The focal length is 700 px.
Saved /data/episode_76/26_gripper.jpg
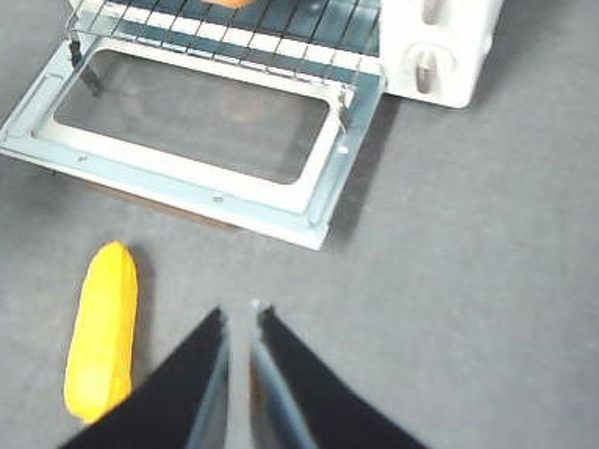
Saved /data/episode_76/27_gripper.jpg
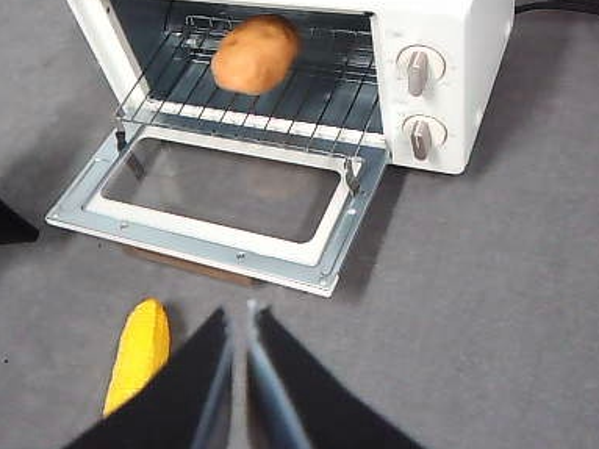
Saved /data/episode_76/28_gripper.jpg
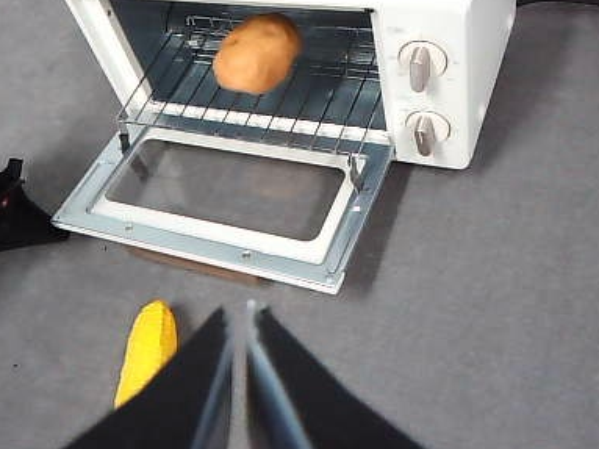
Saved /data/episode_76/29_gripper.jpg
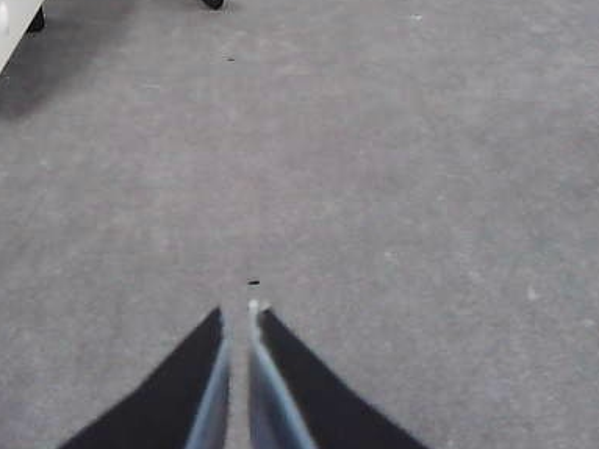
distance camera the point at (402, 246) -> 34.9 cm
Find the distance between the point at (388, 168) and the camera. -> 40.7 cm
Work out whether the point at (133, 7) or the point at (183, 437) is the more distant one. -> the point at (133, 7)
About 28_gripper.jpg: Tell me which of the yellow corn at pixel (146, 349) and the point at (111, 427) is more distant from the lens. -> the yellow corn at pixel (146, 349)
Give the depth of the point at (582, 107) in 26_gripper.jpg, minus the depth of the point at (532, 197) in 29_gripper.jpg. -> 20.1 cm
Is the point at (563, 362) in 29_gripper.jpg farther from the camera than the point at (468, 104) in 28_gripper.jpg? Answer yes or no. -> no
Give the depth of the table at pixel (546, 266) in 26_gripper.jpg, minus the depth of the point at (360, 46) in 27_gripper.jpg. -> -17.6 cm
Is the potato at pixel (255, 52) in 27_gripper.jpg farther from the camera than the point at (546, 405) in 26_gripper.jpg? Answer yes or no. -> yes
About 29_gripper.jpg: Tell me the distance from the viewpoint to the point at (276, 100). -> 46.5 cm
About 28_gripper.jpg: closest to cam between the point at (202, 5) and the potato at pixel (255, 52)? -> the potato at pixel (255, 52)
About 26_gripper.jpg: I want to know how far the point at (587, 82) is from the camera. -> 60.4 cm
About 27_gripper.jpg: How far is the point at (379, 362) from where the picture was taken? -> 57.3 cm
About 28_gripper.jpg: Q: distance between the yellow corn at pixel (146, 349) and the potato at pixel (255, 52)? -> 26.8 cm
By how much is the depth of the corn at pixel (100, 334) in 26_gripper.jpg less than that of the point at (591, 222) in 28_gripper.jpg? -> 11.9 cm
